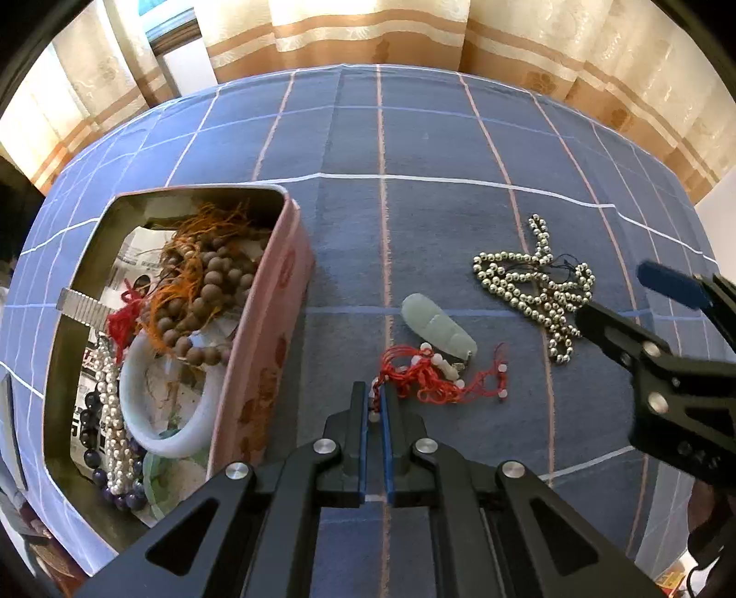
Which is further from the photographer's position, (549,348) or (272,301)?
(549,348)

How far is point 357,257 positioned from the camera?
151 mm

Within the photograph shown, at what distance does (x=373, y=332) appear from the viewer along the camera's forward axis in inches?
5.45

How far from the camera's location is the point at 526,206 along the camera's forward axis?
0.164 metres

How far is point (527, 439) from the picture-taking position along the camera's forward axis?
121mm

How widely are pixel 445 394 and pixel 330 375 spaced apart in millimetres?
55

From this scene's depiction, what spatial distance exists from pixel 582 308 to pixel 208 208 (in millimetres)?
199

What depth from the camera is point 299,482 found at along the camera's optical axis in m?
0.061

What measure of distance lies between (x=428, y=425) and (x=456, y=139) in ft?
0.667

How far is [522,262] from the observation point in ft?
0.492

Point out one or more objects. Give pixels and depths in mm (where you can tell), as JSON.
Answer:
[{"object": "pale green jade pendant", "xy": [437, 329], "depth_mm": 133}, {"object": "white bangle", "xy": [184, 437]}, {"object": "pink tin box", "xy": [262, 331], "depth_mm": 103}, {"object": "tangled red cord", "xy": [428, 377]}]

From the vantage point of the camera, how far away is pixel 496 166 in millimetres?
175

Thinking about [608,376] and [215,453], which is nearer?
[215,453]

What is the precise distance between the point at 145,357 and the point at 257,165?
5.91 inches

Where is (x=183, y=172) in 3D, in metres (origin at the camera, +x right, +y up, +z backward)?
(-0.159, 0.122, -0.177)

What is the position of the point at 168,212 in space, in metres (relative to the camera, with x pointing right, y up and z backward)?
(-0.133, 0.068, -0.142)

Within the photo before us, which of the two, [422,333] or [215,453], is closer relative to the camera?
[215,453]

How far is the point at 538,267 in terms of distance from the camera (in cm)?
14.9
